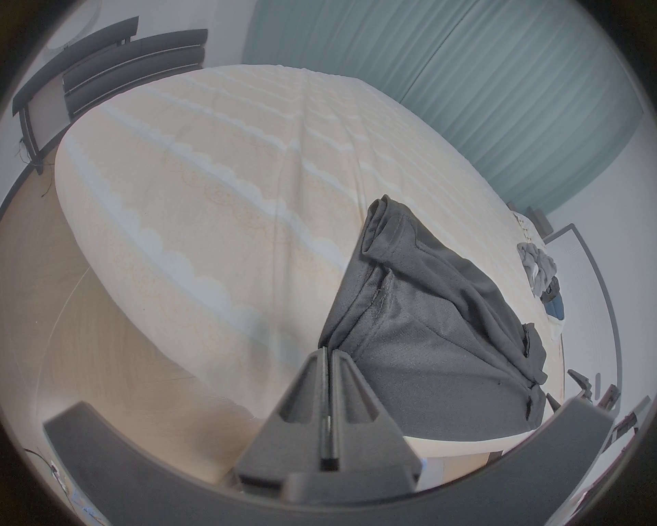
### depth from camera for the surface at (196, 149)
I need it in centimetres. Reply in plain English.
From where the picture was taken, the surface at (196, 149) is about 12.3 centimetres away.

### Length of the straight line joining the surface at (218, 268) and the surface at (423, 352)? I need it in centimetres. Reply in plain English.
The Euclidean distance from the surface at (218, 268) to the surface at (423, 352) measures 16.2 centimetres.

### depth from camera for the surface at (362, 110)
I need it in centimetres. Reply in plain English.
The camera sees the surface at (362, 110) at a depth of 35.1 centimetres.

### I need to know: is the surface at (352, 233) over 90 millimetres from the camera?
yes

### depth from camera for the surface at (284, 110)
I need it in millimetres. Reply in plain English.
Along the camera's viewing axis, the surface at (284, 110) is 214 millimetres out.

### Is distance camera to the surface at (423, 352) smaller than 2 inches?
no

